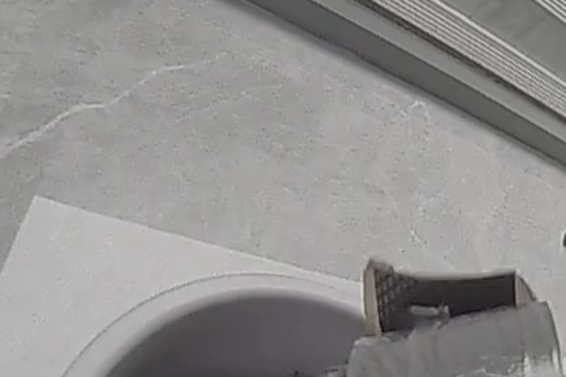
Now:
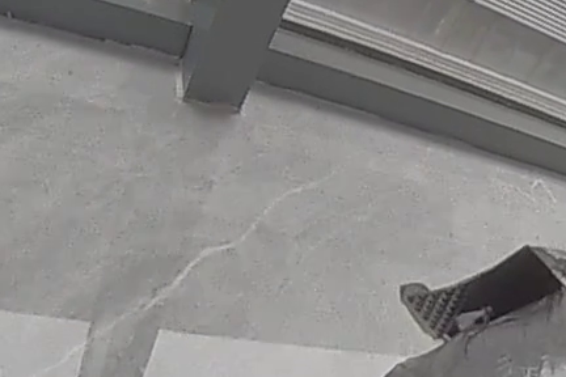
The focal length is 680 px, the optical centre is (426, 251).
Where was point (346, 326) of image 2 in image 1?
[192, 194]
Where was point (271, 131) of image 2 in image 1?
[165, 10]
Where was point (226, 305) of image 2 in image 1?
[81, 156]
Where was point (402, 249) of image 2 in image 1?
[264, 137]
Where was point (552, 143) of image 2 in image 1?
[442, 68]
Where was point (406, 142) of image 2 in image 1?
[298, 41]
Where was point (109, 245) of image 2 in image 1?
out of view
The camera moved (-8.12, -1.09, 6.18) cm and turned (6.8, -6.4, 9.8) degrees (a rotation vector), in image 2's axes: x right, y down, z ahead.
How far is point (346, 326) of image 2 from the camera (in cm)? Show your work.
Same point in image 1: (192, 194)
Lens distortion: too large to triangulate
Depth by eye ≈ 55.3 cm
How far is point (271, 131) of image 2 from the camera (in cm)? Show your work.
Same point in image 1: (165, 10)
Lens distortion: too large to triangulate
Depth by eye ≈ 70.9 cm
